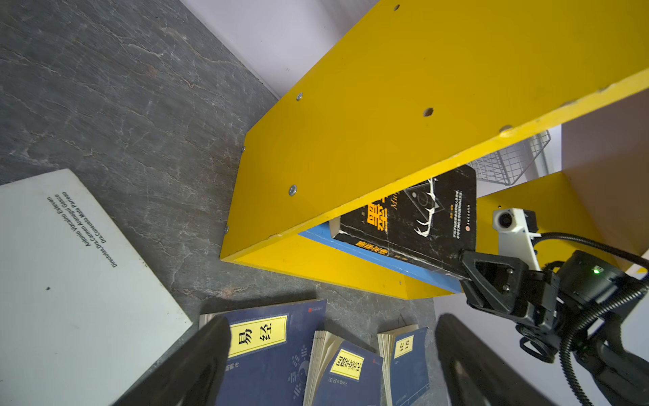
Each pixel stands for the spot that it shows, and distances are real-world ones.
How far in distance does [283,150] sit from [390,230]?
147 mm

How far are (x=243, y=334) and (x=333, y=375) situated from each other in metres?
0.146

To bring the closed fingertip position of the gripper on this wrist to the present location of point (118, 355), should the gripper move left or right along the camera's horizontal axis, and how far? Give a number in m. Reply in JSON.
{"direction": "left", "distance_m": 0.154}

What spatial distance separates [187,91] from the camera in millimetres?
325

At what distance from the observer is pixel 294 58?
0.456 m

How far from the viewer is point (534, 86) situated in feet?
0.354

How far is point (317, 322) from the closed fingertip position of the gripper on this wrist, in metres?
0.285

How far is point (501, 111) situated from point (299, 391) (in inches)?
14.05

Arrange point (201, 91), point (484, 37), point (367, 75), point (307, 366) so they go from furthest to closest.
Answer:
point (201, 91), point (307, 366), point (367, 75), point (484, 37)

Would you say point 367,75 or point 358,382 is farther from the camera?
point 358,382

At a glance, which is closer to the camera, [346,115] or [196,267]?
[346,115]

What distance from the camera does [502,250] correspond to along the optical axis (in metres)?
0.332

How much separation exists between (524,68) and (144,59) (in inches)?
15.63

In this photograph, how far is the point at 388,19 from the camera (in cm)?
20.9

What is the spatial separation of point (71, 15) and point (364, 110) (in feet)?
1.115

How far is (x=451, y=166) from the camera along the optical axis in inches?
5.14

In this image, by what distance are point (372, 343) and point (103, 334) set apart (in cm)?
42.1

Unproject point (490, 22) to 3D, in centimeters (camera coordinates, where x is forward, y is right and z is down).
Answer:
(13.6, 9.6, -9.9)

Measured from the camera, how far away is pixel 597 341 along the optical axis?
273 millimetres

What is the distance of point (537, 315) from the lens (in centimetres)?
26.4

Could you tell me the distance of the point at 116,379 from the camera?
0.163 meters

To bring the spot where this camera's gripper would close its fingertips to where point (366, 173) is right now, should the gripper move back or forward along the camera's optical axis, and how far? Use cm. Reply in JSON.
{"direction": "forward", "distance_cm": 6.9}

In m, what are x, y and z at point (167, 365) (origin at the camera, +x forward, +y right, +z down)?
(0.066, -0.047, 0.045)

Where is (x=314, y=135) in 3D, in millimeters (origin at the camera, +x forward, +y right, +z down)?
(228, -14, -60)

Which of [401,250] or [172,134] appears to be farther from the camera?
[172,134]

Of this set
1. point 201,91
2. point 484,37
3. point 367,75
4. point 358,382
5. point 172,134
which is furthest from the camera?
point 358,382

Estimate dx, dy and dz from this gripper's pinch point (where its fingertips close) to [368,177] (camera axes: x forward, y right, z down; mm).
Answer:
(67, 29, -66)
